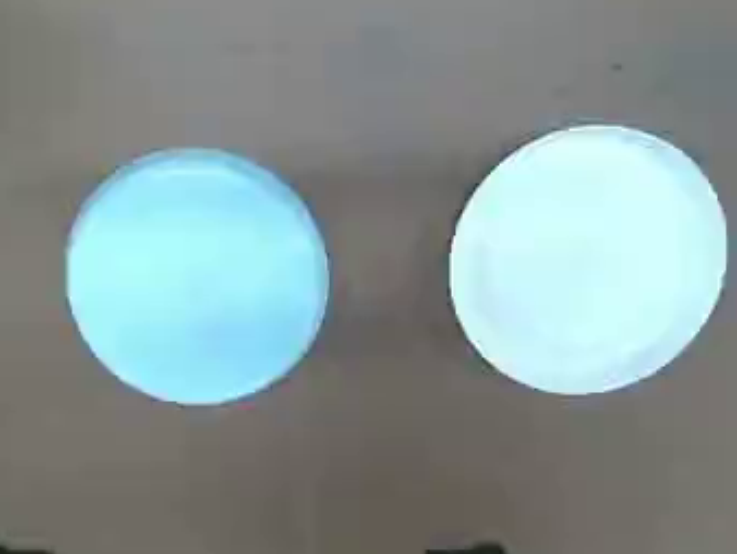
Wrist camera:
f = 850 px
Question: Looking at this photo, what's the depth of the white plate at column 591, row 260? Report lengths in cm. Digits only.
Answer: 59.2

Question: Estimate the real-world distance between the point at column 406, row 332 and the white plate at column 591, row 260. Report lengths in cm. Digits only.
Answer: 13.6

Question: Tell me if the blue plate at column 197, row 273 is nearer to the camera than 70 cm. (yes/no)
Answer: yes

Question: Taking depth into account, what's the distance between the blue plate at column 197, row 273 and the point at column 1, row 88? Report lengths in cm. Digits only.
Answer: 17.8

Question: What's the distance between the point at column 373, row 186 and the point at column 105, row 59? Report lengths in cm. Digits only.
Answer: 19.4

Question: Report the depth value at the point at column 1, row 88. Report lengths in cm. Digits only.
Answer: 53.8

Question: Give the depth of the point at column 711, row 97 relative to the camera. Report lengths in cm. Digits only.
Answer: 57.2

